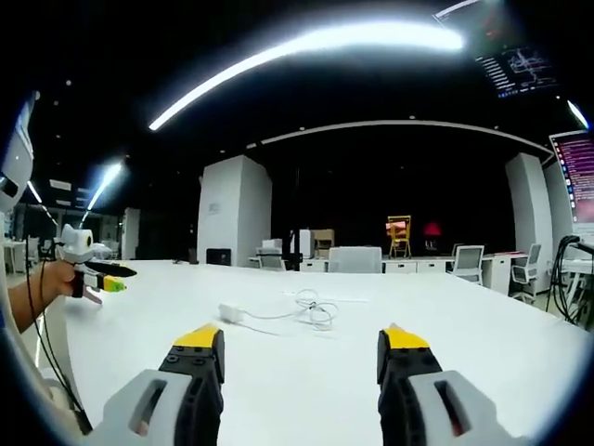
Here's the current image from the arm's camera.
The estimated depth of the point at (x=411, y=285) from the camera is 2.2 ft.
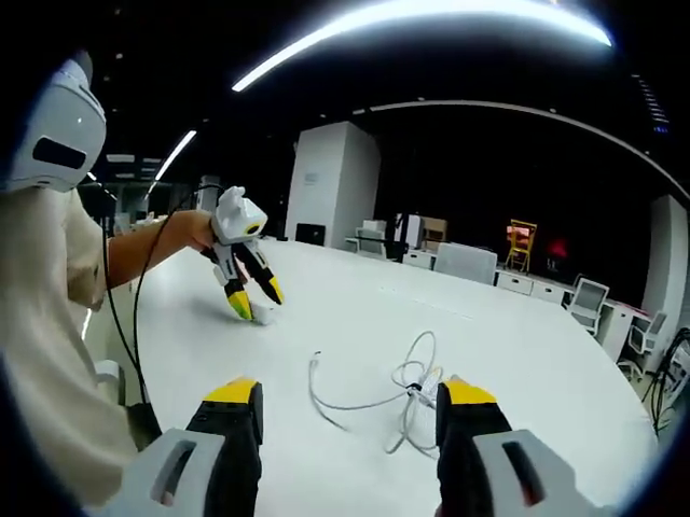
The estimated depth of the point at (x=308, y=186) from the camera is 10.5 ft.
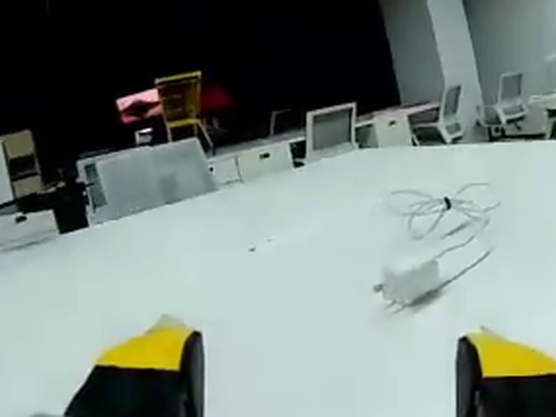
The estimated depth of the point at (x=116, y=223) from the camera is 3.4 ft.
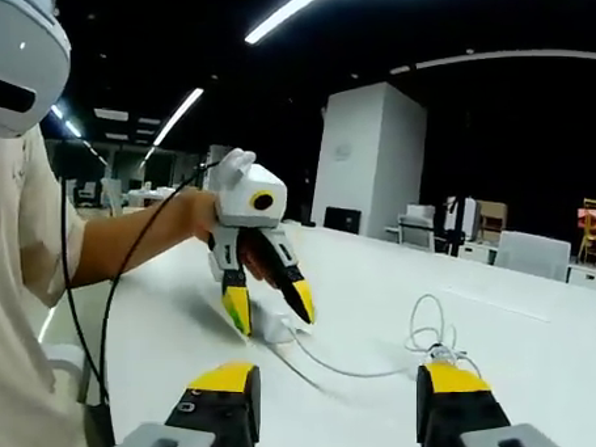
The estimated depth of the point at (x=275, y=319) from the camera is 0.9 ft.
